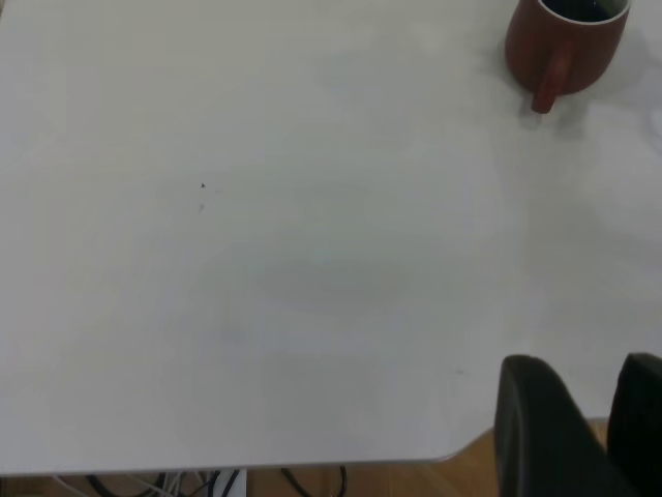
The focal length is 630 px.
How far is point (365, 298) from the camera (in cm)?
49.9
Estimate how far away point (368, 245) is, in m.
0.518
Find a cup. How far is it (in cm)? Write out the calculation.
Pixel: (568, 42)
Edges: (505, 56), (612, 56)
Size in pixels = 612 - 505 = 107 px
Physical size ~ 9.1 cm
Depth = focal length * physical size / size in pixels = 630 * 9.1 / 107 = 53.6 cm
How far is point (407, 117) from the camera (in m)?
0.574
